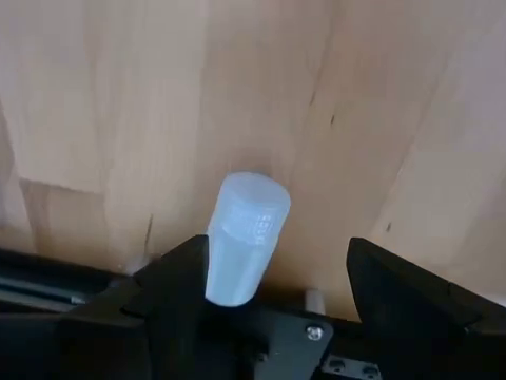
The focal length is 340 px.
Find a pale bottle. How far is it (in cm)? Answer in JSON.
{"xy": [246, 241], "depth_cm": 15.4}
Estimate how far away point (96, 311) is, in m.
0.06
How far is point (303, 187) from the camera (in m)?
0.17
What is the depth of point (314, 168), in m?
0.16
